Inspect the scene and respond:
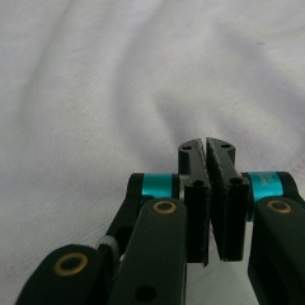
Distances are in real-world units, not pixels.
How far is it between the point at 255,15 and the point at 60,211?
0.15 meters

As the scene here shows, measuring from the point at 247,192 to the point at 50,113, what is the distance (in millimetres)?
98

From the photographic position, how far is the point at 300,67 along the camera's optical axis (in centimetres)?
14.0

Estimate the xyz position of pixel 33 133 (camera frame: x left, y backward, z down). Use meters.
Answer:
(0.053, -0.129, -0.008)

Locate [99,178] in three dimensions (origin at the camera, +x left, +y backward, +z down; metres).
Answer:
(0.022, -0.118, 0.011)

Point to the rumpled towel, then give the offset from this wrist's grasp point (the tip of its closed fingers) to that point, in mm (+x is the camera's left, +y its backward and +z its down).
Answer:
[65, 95], offset (60, -26, -34)

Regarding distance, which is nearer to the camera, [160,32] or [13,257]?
[13,257]

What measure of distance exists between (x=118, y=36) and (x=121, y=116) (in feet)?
0.17

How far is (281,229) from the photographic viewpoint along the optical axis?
0.06m

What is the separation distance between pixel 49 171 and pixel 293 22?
0.15 meters

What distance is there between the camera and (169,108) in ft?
0.43

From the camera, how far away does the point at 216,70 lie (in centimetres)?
14.1

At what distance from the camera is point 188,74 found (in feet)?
0.46

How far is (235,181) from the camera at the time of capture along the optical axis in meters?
0.08

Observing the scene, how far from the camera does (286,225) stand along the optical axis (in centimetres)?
6.0

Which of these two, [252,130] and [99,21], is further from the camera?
[99,21]

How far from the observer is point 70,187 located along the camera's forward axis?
0.384ft

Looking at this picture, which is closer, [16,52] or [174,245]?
[174,245]
